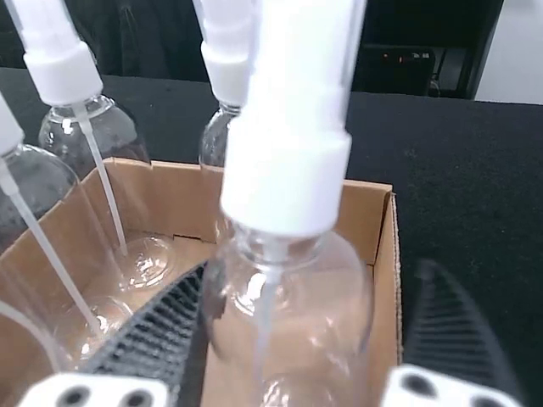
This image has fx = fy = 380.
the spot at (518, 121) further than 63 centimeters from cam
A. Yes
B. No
B. No

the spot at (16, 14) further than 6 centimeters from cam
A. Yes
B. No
A. Yes

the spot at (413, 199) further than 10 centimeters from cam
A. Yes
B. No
A. Yes

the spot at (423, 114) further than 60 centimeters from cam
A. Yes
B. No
B. No

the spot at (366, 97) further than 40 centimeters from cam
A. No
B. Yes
A. No

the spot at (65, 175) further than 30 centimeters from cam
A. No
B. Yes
A. No

